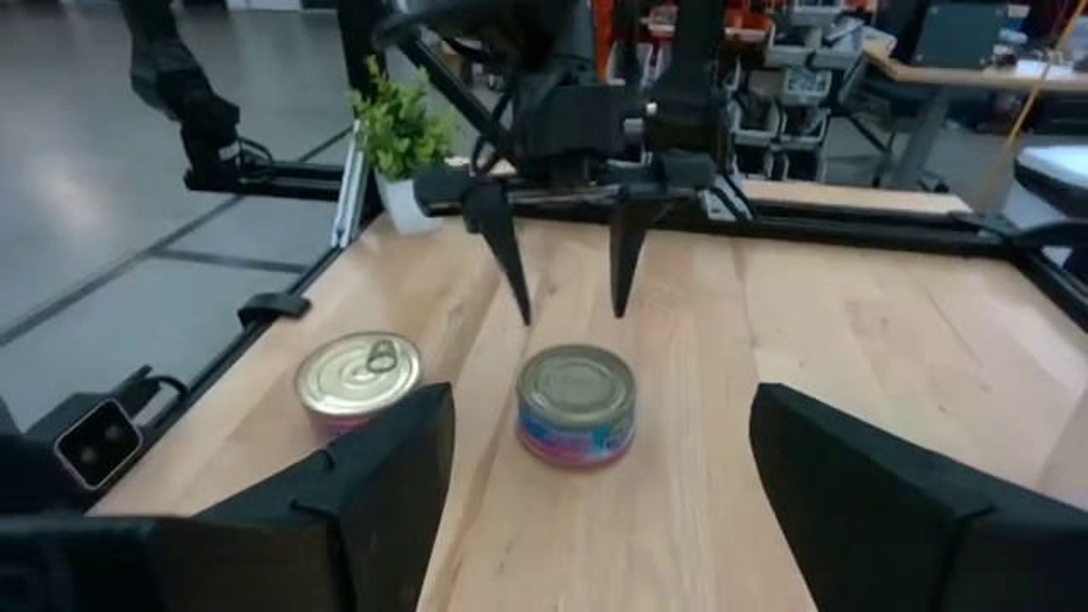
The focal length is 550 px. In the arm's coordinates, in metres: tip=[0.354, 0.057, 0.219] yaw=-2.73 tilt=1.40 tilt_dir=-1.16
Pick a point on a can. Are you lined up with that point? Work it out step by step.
Can: at (578, 405)
Spot straight below the gripper: below the picture
Offset right in the picture ~ 0.009 m
Offset up in the picture ~ 0.185 m
Picture right, in the arm's axes = (cos(yaw), sin(yaw)) = (cos(-2.73), sin(-2.73)) = (-0.916, -0.400)
Picture up, in the arm's axes = (-sin(yaw), cos(yaw)) = (0.400, -0.916)
Move = offset right * picture right + offset up * picture up = 0.009 * (-0.916, -0.400) + 0.185 * (0.400, -0.916) = (0.066, -0.173) m
New position = tip + move = (0.354, 0.057) + (0.066, -0.173) = (0.420, -0.116) m
Distance to move = sqrt(0.066**2 + (-0.173)**2) = 0.185 m
Lined up (within 0.02 m)? 0.185 >= 0.02, so no
